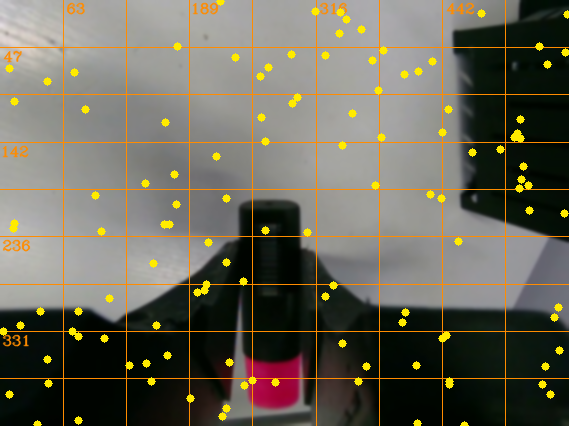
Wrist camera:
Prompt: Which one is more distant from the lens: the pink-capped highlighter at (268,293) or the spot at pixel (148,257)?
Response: spot at pixel (148,257)

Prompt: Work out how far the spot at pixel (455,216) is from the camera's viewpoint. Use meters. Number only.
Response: 0.394

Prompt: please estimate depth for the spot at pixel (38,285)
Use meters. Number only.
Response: 0.198

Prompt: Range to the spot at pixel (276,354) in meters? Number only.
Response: 0.156

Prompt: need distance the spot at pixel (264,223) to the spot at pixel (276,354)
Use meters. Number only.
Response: 0.063

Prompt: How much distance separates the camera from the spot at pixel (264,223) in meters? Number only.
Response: 0.134

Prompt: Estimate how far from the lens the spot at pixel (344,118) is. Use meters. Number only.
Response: 0.272

